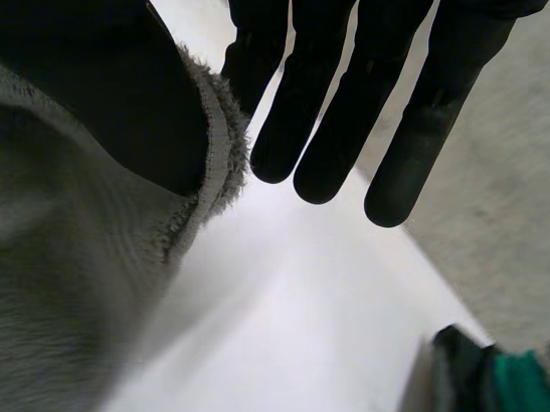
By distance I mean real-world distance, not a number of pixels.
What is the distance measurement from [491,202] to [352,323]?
1.189 ft

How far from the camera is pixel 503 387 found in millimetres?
321

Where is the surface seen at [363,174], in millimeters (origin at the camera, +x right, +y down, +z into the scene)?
(146, -52, 659)

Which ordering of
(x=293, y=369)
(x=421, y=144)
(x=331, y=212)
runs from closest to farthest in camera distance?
(x=421, y=144), (x=293, y=369), (x=331, y=212)

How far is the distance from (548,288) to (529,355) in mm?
303

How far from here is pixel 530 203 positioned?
57.3 cm

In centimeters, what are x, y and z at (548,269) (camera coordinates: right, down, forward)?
(40.2, 9.4, 58.3)

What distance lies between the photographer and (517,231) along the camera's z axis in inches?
23.15

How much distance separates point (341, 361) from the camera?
313 millimetres

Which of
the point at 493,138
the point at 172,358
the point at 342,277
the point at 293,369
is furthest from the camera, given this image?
the point at 493,138

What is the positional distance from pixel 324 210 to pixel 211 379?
274 millimetres

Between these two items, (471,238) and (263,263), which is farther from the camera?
(471,238)

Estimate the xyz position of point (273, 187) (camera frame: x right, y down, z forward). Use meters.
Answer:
(-0.001, -0.019, 0.404)

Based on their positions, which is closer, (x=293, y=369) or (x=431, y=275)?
(x=293, y=369)

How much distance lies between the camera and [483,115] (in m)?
0.57

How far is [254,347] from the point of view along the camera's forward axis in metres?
0.26

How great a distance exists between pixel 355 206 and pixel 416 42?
25.9 centimetres

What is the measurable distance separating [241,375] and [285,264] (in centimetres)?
11.8

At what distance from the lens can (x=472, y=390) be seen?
1.055ft

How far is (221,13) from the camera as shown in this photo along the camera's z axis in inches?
25.32

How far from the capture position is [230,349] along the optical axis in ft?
0.80

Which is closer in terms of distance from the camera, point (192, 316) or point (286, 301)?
point (192, 316)

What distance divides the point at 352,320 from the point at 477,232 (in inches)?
13.87
